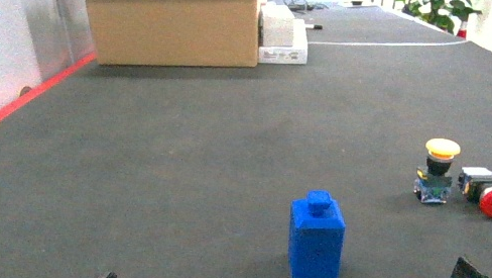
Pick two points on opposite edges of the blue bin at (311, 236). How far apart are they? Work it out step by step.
Physical span ≈ 4.9 cm
Opposite edges: (290, 236), (343, 238)
Apparent span = √((343 − 290)² + (238 − 236)²) = 53 px
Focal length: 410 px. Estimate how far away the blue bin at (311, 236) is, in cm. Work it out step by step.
Distance = focal length × physical span / apparent span = 410 × 4.9 / 53 = 37.9 cm
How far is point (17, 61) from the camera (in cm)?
94.5
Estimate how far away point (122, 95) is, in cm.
94.5
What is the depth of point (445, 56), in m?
1.277
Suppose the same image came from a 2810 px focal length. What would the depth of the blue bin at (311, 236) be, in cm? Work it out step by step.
Distance = focal length × physical span / apparent span = 2810 × 4.9 / 53 = 259.8 cm
